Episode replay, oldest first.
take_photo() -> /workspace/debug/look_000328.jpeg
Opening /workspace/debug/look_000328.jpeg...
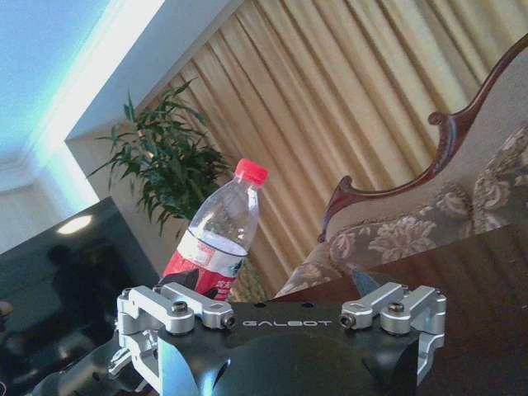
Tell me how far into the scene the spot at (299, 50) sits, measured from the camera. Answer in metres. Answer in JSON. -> {"answer_m": 2.26}
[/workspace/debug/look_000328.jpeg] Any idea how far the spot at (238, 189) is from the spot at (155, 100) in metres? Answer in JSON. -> {"answer_m": 2.96}
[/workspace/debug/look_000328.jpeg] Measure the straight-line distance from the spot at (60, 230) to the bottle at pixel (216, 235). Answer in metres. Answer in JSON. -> {"answer_m": 2.46}
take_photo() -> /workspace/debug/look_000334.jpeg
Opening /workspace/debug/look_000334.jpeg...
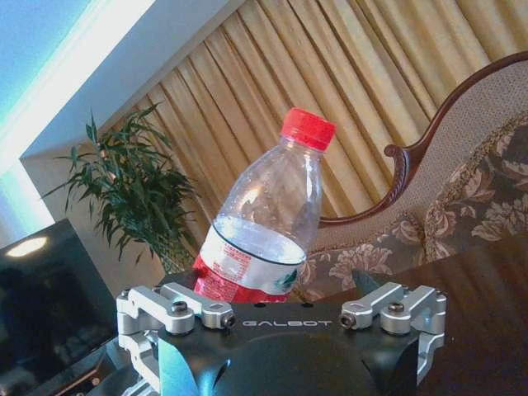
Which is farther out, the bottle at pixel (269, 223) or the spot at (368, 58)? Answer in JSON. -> {"answer": "spot at (368, 58)"}
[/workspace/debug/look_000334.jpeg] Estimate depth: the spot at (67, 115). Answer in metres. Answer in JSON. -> {"answer_m": 2.31}
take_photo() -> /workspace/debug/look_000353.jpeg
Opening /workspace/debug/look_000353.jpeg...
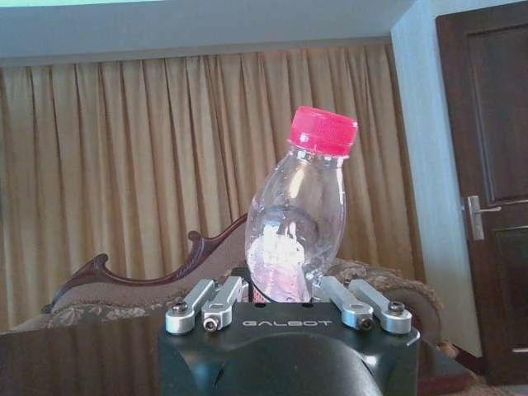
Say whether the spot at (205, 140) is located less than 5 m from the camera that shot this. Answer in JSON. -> {"answer": true}
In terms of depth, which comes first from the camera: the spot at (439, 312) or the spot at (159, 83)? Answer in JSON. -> {"answer": "spot at (439, 312)"}
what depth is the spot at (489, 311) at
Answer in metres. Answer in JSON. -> {"answer_m": 1.67}
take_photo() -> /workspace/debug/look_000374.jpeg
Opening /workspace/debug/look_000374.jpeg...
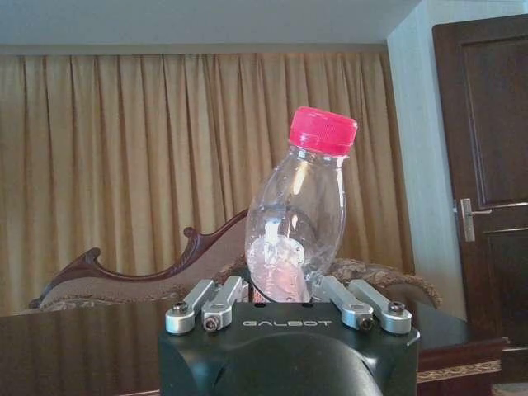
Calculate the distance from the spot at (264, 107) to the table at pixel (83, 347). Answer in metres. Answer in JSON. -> {"answer_m": 2.34}
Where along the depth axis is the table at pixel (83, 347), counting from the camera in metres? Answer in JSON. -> {"answer_m": 0.50}
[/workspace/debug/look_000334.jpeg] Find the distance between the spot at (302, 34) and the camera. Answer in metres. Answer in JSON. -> {"answer_m": 2.17}
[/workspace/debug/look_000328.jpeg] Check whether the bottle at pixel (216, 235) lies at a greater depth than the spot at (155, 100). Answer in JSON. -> {"answer": false}
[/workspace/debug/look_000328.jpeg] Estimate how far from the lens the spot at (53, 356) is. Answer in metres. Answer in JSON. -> {"answer_m": 2.16}
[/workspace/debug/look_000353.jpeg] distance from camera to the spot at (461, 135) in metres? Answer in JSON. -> {"answer_m": 1.71}
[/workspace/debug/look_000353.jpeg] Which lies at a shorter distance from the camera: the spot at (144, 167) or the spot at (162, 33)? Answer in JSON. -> {"answer": "spot at (162, 33)"}
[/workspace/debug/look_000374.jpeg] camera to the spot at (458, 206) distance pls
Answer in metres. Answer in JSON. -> {"answer_m": 1.75}
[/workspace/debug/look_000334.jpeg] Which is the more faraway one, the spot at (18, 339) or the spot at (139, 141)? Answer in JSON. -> {"answer": "spot at (139, 141)"}
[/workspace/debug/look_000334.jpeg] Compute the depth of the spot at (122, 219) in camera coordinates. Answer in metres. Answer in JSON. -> {"answer_m": 2.15}
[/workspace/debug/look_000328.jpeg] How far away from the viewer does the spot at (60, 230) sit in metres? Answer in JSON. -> {"answer_m": 2.32}
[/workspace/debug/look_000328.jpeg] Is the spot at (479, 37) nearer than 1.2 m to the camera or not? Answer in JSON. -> {"answer": false}
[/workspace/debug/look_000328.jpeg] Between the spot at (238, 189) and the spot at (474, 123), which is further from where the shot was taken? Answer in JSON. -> {"answer": "spot at (474, 123)"}
